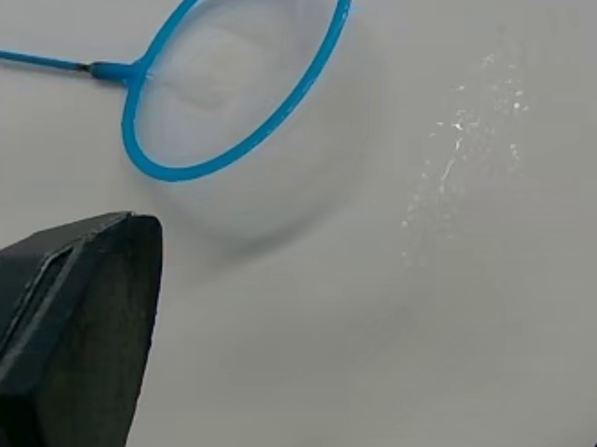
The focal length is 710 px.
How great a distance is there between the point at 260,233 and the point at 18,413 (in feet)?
0.442

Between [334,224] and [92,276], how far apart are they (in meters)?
0.120

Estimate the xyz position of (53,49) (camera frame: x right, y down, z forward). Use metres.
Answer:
(-0.081, -0.057, 0.244)

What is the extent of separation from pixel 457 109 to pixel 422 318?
6.1cm

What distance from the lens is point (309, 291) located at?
0.596ft

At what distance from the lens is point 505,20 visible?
20.1 cm

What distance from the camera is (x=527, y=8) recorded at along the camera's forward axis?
7.91 inches

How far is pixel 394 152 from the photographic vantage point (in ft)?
0.639

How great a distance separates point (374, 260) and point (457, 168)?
1.33 inches

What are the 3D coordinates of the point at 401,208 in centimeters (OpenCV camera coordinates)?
(2.7, -0.4, 18.7)

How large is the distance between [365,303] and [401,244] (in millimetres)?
19

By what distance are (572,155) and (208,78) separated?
0.353ft

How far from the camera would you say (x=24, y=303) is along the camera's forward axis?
0.067 metres

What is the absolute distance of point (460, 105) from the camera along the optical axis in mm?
195

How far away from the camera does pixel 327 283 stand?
0.182m

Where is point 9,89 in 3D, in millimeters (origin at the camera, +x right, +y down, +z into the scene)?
(-95, -44, 244)

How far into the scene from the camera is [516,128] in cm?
18.8

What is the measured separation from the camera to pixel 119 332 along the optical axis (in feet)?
0.269
